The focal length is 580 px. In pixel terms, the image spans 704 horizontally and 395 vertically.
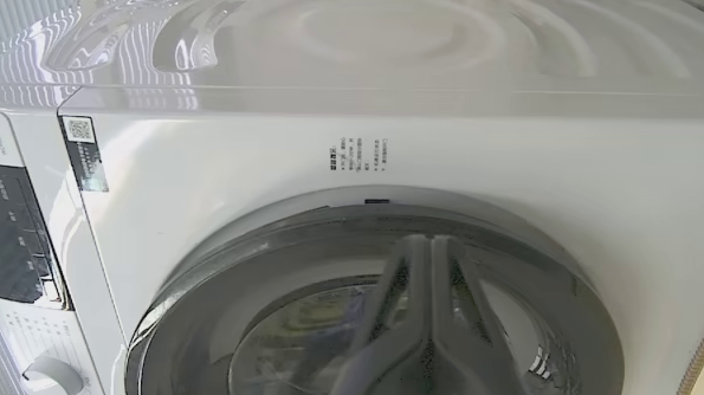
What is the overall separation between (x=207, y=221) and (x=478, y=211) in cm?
21.7

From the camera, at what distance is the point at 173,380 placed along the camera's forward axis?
0.536m

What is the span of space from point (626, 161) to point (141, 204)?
385 mm

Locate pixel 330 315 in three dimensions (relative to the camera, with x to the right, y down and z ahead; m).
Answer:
(-0.018, 0.107, 0.542)

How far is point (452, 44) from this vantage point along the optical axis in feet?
1.797

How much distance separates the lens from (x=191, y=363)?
531 mm

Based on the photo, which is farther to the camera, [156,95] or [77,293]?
[77,293]

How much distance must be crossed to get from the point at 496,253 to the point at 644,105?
0.168 metres

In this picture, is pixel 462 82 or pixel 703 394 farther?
pixel 703 394

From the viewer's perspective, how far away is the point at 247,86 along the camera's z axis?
0.471 meters

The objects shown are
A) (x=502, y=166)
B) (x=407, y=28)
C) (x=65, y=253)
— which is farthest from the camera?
(x=407, y=28)

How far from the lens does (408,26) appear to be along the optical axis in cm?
59.0

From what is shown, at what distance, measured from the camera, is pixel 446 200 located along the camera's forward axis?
0.448 metres

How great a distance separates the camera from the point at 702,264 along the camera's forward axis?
1.613 ft

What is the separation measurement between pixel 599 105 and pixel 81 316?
48.3 cm

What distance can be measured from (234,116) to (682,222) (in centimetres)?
37.7

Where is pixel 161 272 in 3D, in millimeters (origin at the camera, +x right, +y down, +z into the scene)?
(-159, 63, 511)

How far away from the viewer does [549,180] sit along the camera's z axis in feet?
1.475

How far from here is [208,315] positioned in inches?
19.43

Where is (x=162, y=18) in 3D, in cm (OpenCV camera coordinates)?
(-19.7, -18.8, 61.6)

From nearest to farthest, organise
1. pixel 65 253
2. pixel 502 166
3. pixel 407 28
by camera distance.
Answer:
pixel 502 166, pixel 65 253, pixel 407 28

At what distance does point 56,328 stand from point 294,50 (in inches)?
13.20
